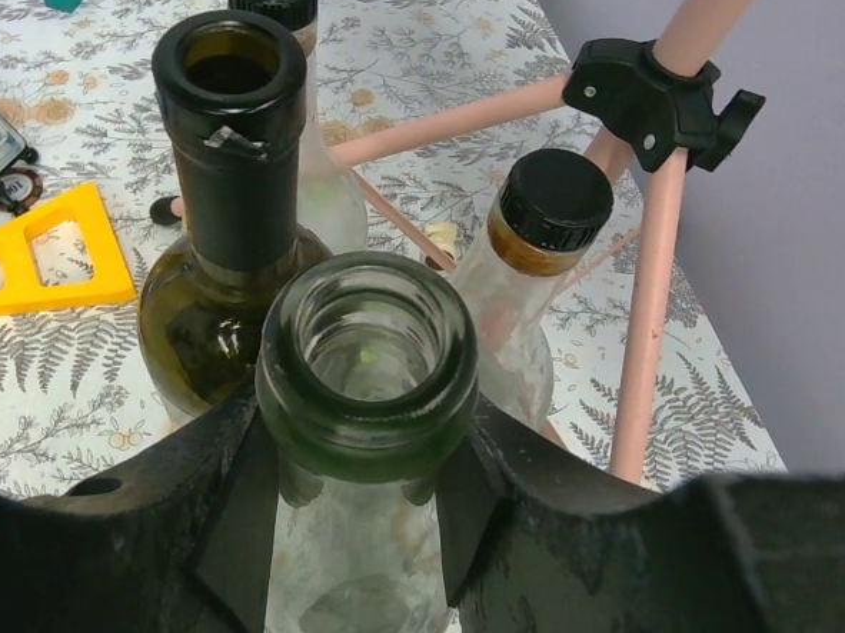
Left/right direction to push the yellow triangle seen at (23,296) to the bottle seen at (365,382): right.
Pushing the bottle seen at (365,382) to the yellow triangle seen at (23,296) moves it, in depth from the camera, farther
